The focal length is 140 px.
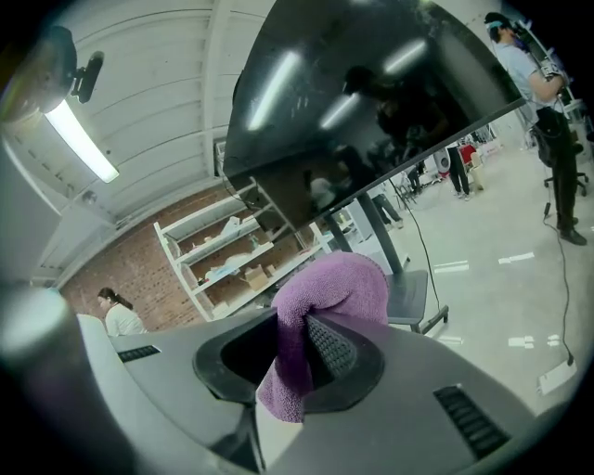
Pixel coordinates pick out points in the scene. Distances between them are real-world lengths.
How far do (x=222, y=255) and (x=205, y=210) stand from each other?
0.871 metres

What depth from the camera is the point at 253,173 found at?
0.715 m

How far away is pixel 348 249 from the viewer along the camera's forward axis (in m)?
0.683

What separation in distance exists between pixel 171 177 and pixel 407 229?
4.264 meters

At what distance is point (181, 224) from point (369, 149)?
6.616 ft

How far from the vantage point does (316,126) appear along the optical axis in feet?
1.181

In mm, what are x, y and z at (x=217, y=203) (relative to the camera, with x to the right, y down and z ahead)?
(-1027, -475, 1727)

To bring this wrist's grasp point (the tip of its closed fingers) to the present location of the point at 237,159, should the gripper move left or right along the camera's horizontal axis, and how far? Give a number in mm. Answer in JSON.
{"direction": "left", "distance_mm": 333}

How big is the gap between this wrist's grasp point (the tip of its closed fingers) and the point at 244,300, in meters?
1.860

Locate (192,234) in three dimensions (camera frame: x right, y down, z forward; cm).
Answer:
(-168.0, -7.7, 203.5)

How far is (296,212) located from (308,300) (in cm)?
58.7

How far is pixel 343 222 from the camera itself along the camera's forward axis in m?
2.700

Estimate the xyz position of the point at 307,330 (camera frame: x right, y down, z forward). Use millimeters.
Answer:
(10, 67, 91)

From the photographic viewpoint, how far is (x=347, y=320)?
0.081 meters

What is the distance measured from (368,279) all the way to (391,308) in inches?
18.25

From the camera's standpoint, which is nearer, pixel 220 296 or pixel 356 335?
pixel 356 335

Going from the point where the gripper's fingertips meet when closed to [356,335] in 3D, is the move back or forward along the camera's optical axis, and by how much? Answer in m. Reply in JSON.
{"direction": "back", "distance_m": 0.046}

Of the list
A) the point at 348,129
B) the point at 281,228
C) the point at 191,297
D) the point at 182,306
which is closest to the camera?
the point at 348,129

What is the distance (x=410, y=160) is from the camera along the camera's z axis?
252 mm

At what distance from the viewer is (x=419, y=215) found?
2.264m

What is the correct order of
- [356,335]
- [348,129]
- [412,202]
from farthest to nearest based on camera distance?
1. [412,202]
2. [348,129]
3. [356,335]

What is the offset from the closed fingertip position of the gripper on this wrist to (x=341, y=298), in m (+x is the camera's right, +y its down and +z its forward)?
(0.041, -0.010, -0.012)

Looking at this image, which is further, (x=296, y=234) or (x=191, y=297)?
(x=296, y=234)

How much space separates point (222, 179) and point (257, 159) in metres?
2.222

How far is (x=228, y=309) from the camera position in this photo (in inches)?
61.30

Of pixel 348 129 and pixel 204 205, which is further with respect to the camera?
pixel 204 205

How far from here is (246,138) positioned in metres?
0.592
